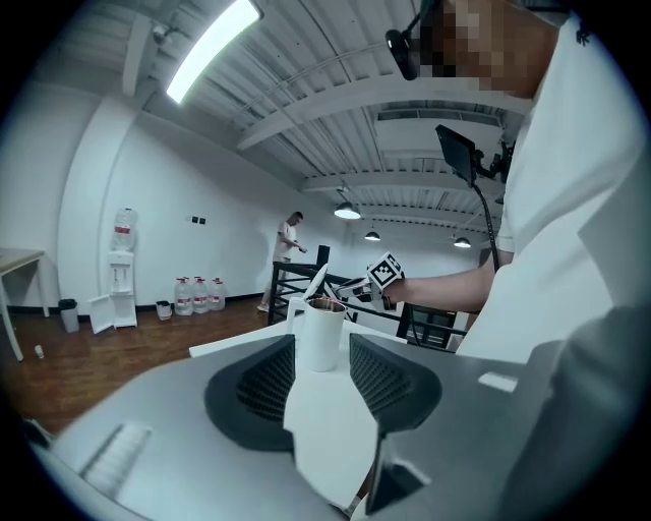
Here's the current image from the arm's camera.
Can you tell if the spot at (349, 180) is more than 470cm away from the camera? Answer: No.
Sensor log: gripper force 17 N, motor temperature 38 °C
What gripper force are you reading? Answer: The gripper force reads 17 N.
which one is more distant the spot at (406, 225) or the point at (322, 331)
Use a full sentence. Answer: Comparing the spot at (406, 225) with the point at (322, 331), the object at greater depth is the spot at (406, 225).
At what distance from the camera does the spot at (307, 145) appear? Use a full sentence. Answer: The range from the camera to the spot at (307, 145) is 223cm.
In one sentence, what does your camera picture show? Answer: It shows a white handled container in front of my gripper, with a person in a white shirt working beside it in a spacious white room.
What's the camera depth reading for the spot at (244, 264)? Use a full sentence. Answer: From the viewpoint of this photo, the spot at (244, 264) is 269cm away.
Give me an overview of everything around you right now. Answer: A white container with a handle stands on a white surface just beyond your dark gripper fingers, and a person in a white shirt is close by on the right, reaching out with a device that carries a black-and-white marker. Behind them is a large white-walled room with a wooden floor, a water dispenser and several large water bottles along the wall. Another person stands in the background, under a beamed ceiling with hanging lamps.
